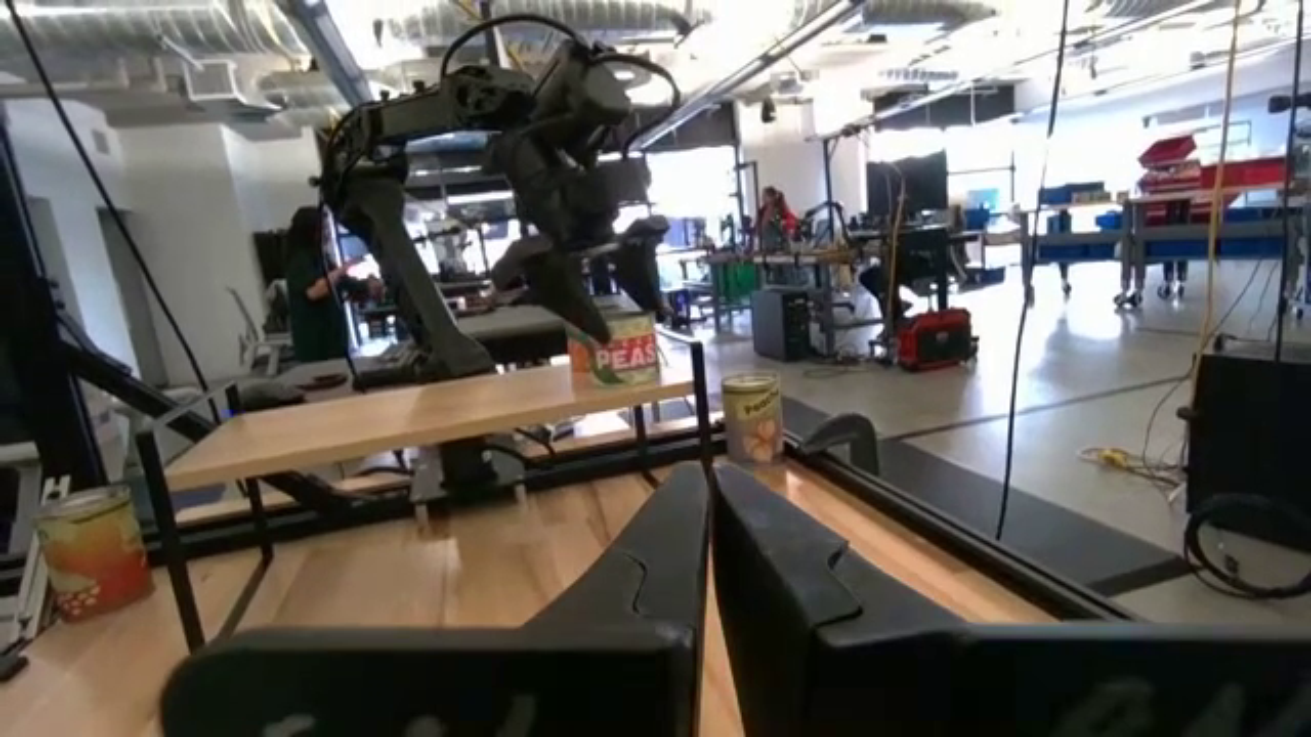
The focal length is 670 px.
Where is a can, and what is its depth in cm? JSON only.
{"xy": [89, 531], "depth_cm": 56.0}
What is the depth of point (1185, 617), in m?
1.74
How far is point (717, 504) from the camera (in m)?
0.09
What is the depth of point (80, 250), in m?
4.44
